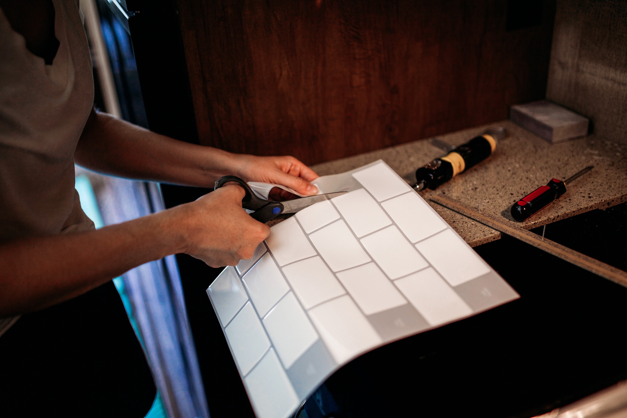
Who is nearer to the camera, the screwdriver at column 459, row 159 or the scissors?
the scissors
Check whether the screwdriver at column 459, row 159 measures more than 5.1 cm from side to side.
no
